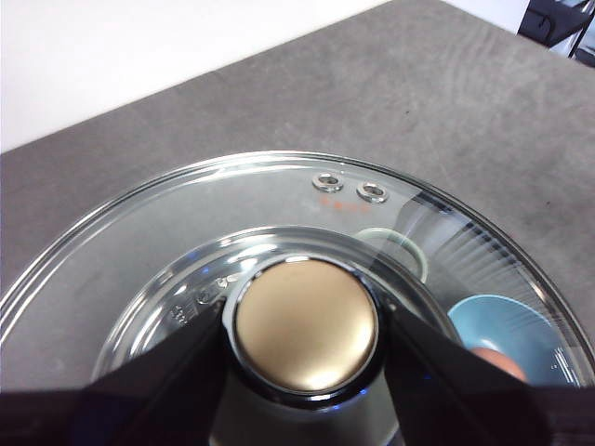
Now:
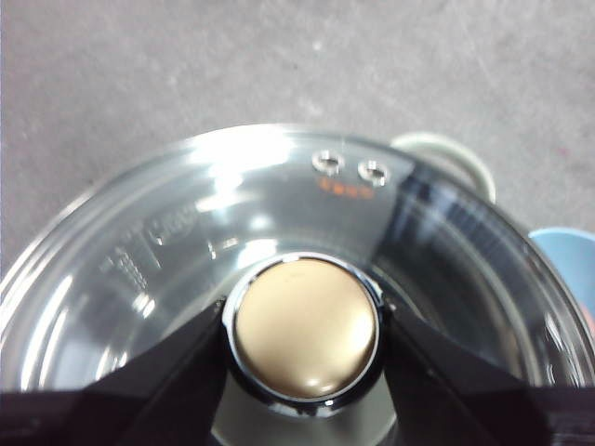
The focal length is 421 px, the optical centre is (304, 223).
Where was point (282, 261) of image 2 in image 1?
moved
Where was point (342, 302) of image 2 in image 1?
moved
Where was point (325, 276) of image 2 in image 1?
moved
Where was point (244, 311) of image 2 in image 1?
moved
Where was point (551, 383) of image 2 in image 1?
hidden
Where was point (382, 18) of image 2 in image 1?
[366, 137]
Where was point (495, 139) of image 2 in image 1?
hidden
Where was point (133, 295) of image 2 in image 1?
hidden
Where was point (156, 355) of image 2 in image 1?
on the gripper
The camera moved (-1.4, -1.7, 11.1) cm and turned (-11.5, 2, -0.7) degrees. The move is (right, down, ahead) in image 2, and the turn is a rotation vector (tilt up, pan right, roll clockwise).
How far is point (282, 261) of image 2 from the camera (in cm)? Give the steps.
Same point in image 1: it moved, so can't triangulate
Estimated depth ~ 11.5 cm
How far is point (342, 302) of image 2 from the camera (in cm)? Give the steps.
Same point in image 1: it moved, so can't triangulate
Estimated depth ~ 10.8 cm
